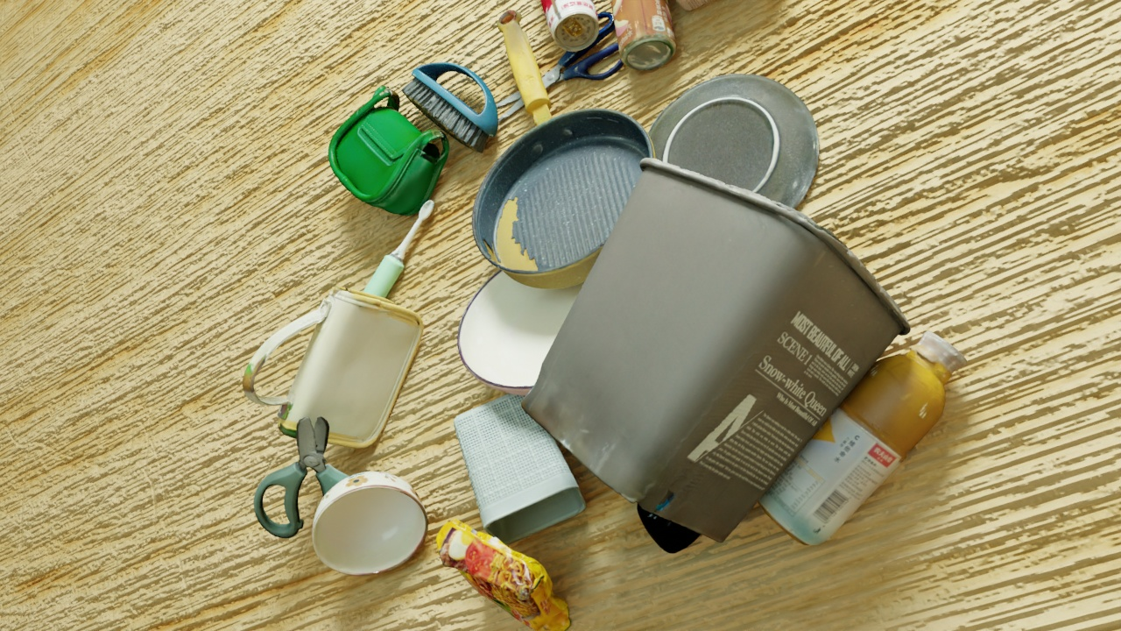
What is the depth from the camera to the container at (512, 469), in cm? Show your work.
Opposite edges: (484, 403), (539, 531)
Actual size parallel to the image plane ≈ 13.0 cm
Size in the image = √((539 - 484)² + (531 - 403)²) = 139 px
Focal length ≈ 800 px
Distance from the camera = focal length · actual size / size in the image = 800 · 13.0 / 139 = 74.8 cm
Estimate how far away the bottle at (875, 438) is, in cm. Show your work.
Opposite edges: (950, 344), (786, 532)
Actual size parallel to the image plane ≈ 19.6 cm
Size in the image = √((950 - 786)² + (532 - 344)²) = 249 px
Distance from the camera = focal length · actual size / size in the image = 800 · 19.6 / 249 = 63.0 cm
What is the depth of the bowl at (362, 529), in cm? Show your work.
Opposite edges: (312, 523), (427, 523)
Actual size parallel to the image plane ≈ 11.8 cm
Size in the image = 427 - 312 = 115 px
Distance from the camera = focal length · actual size / size in the image = 800 · 11.8 / 115 = 82.1 cm
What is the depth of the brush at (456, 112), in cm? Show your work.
Opposite edges: (413, 70), (495, 134)
Actual size parallel to the image plane ≈ 11.9 cm
Size in the image = √((495 - 413)² + (134 - 70)²) = 104 px
Distance from the camera = focal length · actual size / size in the image = 800 · 11.9 / 104 = 91.5 cm
